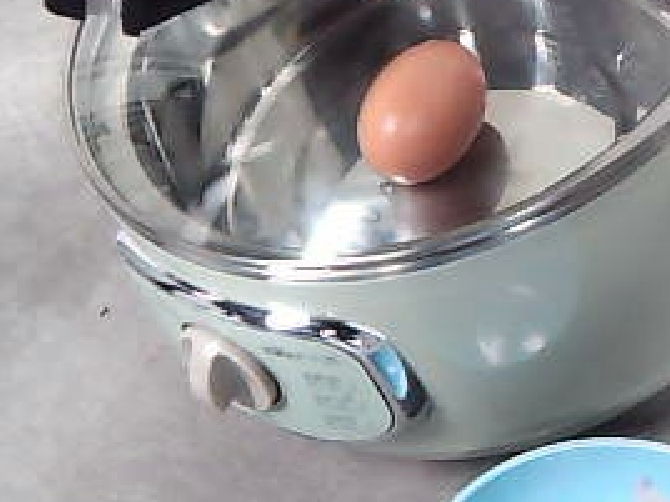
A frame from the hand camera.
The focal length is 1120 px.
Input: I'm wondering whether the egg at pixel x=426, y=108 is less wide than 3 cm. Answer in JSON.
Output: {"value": false}
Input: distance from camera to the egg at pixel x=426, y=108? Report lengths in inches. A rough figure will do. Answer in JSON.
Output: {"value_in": 16}
